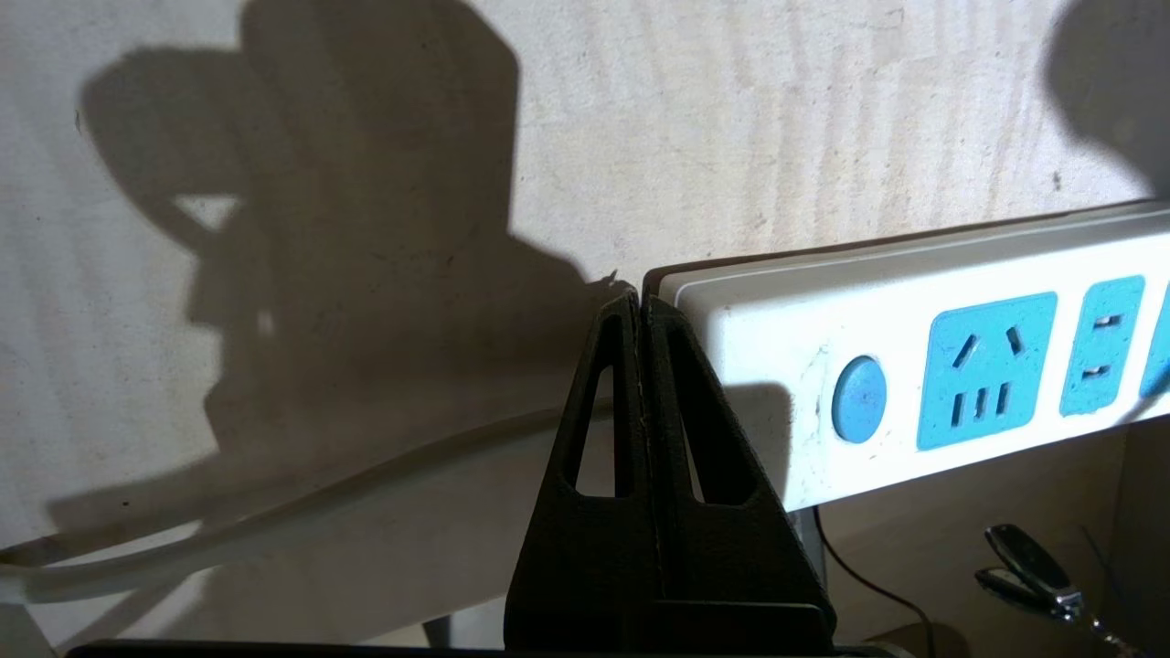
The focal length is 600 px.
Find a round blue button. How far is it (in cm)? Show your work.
Pixel: (859, 396)
Opposite edges: (849, 441), (869, 357)
Size in pixels = sqrt((869 - 849)**2 + (441 - 357)**2) = 86 px
Physical size ~ 2.1 cm
Depth = focal length * physical size / size in pixels = 600 * 2.1 / 86 = 14.7 cm
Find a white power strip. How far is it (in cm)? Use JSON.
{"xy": [932, 355], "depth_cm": 14.6}
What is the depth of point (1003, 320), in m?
0.152
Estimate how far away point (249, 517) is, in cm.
14.1
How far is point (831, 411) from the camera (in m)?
0.142
